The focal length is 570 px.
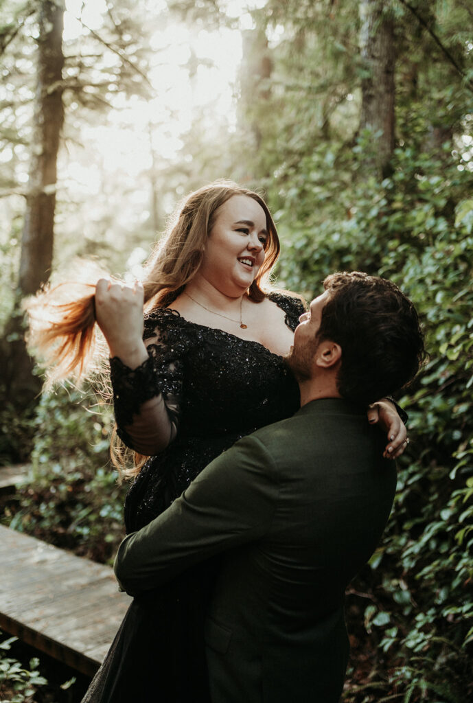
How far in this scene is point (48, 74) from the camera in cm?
888

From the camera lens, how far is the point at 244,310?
2.27 metres

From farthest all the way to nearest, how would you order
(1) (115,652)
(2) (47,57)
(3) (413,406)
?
(2) (47,57) → (3) (413,406) → (1) (115,652)

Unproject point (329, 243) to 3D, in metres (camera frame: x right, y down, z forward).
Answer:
(0.77, -0.90, 4.73)

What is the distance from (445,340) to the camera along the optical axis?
3336mm

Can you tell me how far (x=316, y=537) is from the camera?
1.42 m

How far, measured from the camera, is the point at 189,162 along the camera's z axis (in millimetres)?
11039

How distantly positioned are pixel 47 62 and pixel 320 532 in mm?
9426

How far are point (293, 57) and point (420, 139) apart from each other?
6.19ft

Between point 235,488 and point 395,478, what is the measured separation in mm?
522

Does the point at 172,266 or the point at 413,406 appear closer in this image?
the point at 172,266

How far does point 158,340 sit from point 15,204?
45.4ft

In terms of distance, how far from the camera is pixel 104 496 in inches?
209

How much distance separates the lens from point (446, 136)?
21.5ft

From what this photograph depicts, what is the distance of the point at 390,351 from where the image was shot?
151 centimetres

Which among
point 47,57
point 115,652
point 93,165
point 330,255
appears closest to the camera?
point 115,652

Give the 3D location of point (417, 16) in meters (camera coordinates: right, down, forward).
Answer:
(1.34, -2.49, 4.23)

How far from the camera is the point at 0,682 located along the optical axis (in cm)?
291

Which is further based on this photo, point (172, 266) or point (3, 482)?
point (3, 482)

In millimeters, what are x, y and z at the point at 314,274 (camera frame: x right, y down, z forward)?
(665, -663, 4887)

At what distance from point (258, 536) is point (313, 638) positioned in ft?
1.28

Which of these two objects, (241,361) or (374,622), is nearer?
(241,361)

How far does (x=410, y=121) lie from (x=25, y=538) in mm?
5636
